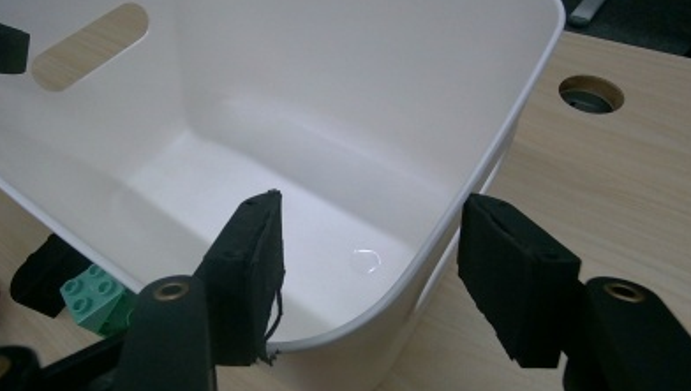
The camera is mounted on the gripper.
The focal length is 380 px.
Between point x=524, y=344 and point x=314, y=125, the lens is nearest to point x=524, y=344.
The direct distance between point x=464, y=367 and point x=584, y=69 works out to 29 centimeters.
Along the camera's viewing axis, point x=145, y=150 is 30 centimeters out.
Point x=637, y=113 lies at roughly 31 centimeters from the camera.
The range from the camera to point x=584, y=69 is 34 centimeters.
